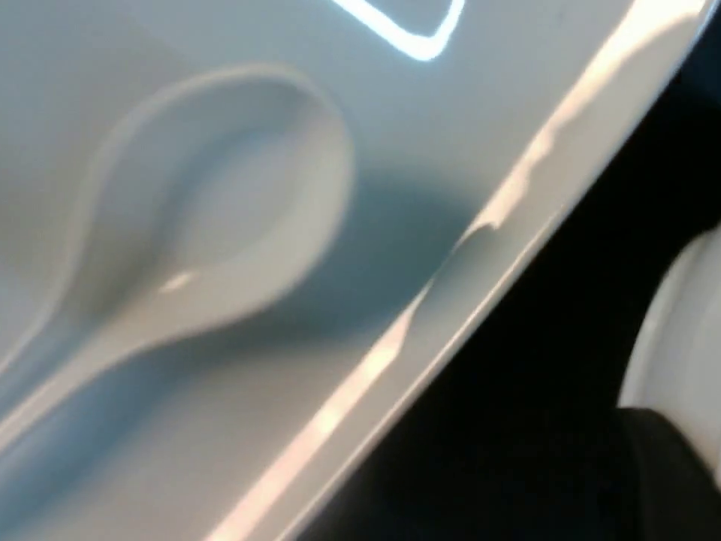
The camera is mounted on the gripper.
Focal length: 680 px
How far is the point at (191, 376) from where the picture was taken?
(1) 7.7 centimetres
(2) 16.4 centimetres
2
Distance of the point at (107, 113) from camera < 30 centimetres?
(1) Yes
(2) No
1
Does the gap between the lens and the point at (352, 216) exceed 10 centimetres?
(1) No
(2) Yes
2
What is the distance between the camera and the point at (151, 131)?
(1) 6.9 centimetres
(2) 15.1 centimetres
2
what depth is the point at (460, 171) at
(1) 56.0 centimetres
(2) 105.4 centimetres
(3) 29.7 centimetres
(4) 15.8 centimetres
4
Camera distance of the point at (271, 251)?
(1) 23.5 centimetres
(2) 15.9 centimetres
2
